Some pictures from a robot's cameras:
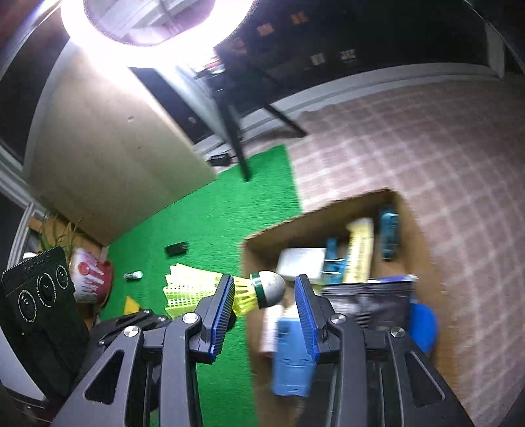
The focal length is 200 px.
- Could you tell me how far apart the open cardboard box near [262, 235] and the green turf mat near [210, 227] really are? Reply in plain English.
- Straight-line distance, the open cardboard box near [262, 235] to the green turf mat near [210, 227]: 15.7 cm.
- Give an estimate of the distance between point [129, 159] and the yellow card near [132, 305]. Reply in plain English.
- The vector from point [129, 159] to the yellow card near [132, 305] has a length of 31.2 cm.
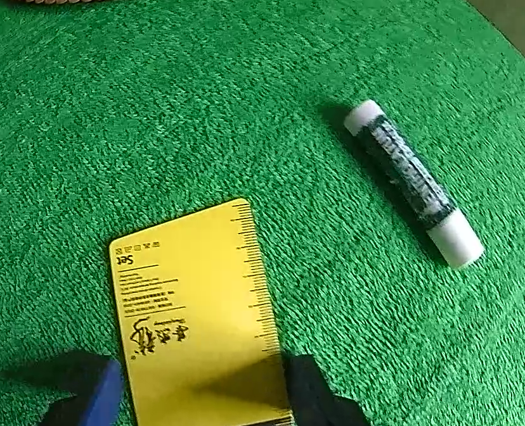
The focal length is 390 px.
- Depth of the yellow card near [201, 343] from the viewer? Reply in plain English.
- The distance between the lens and the yellow card near [201, 343] is 11.9 cm.
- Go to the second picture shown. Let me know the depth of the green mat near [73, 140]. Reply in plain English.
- The green mat near [73, 140] lies at roughly 13.9 cm from the camera.
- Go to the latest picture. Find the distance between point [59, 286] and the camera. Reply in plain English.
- The estimated depth of point [59, 286] from the camera is 12.0 cm.
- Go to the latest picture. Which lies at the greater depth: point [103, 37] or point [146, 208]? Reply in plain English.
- Of the two, point [103, 37] and point [146, 208], the farther is point [103, 37].
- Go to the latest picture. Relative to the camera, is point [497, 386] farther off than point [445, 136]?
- No
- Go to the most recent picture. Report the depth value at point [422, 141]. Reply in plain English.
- The picture puts point [422, 141] at a depth of 16.1 cm.
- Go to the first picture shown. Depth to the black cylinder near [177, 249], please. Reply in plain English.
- The black cylinder near [177, 249] sits 33.4 cm from the camera.
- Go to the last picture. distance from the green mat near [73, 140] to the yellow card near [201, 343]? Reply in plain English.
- A string stretched from the green mat near [73, 140] to the yellow card near [201, 343] would measure 9.2 cm.
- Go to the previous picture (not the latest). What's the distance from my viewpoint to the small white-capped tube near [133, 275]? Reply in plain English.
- The camera sees the small white-capped tube near [133, 275] at a depth of 37.2 cm.
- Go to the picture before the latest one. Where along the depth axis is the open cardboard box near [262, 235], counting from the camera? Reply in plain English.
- The picture puts the open cardboard box near [262, 235] at a depth of 20.2 cm.
